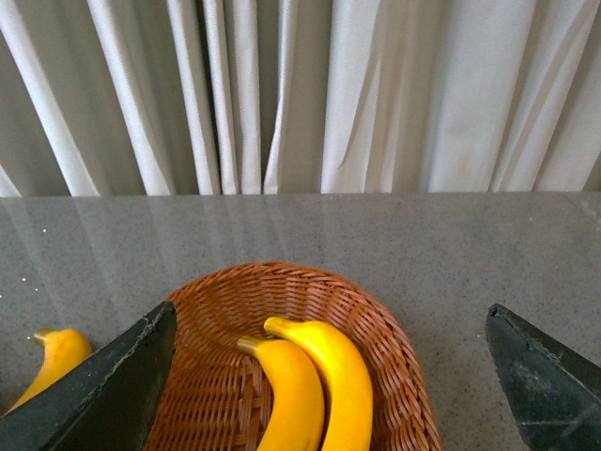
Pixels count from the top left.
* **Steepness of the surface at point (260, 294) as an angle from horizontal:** 68 degrees
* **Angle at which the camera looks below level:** 33 degrees
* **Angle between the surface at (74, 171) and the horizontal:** 84 degrees
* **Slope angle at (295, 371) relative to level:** 10 degrees
